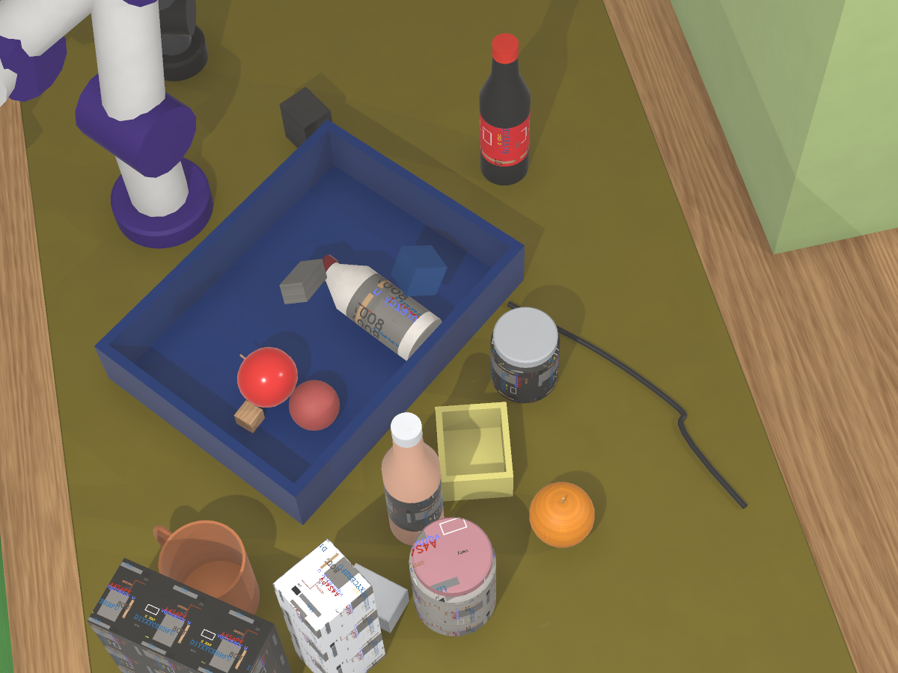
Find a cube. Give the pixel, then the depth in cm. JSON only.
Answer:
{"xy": [418, 271], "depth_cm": 175.4}

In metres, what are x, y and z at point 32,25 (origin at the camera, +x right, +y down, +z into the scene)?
(-0.437, -0.327, 1.638)

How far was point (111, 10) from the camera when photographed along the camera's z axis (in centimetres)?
160.0

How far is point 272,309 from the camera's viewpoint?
72.60 inches

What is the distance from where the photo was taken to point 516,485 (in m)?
1.726

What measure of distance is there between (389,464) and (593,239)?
1.531 ft

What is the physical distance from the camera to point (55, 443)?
101.37 inches

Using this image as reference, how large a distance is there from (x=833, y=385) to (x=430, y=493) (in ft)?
3.928

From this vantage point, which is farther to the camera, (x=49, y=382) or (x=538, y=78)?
(x=49, y=382)

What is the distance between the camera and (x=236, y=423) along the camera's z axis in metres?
1.770

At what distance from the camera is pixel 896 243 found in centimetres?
272.5

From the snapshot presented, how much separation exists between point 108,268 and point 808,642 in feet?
3.014

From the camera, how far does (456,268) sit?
1.865m

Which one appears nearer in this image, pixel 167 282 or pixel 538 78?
pixel 167 282

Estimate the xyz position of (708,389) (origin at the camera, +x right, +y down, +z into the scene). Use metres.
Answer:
(0.296, 0.061, 1.779)

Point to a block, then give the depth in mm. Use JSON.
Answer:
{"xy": [303, 116], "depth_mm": 1907}

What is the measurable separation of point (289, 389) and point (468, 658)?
1.165 feet

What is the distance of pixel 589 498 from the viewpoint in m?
1.664
